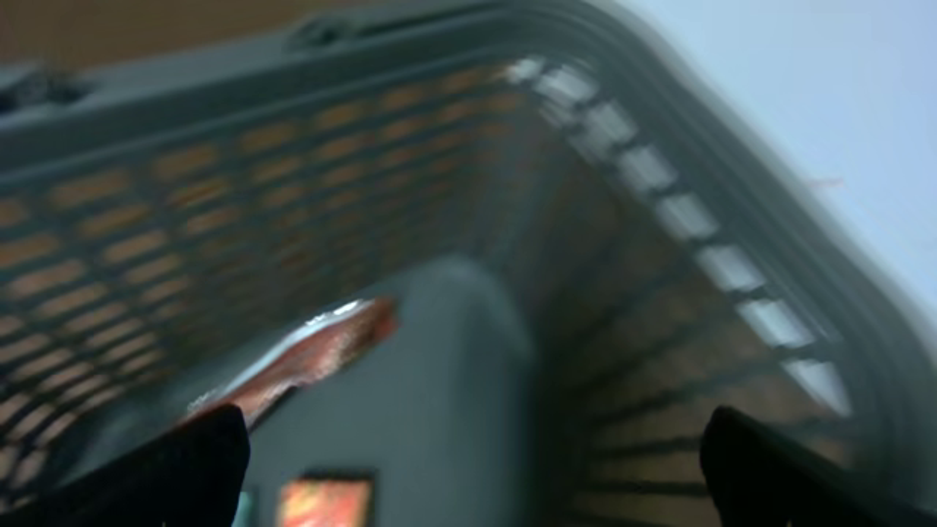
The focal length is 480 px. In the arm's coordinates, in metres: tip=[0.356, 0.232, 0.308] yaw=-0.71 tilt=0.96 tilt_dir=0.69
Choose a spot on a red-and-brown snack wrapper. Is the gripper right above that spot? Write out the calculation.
Red-and-brown snack wrapper: pixel (316, 352)
Where the gripper would land: (373, 490)
Error right in the picture ≈ -0.055 m
Error up in the picture ≈ 0.098 m
Picture right, in the arm's axes = (cos(yaw), sin(yaw)) = (cos(-0.71), sin(-0.71)) = (0.758, -0.652)
Picture up, in the arm's axes = (-sin(yaw), cos(yaw)) = (0.652, 0.758)
Move = error right × picture right + error up × picture up = -0.055 × (0.758, -0.652) + 0.098 × (0.652, 0.758) = (0.022, 0.110) m
New position = tip + move = (0.356, 0.232) + (0.022, 0.110) = (0.378, 0.342) m
Length of the move = √(0.022² + 0.110²) = 0.112 m
Lined up (within 0.02 m)? 0.112 ≥ 0.02, so no
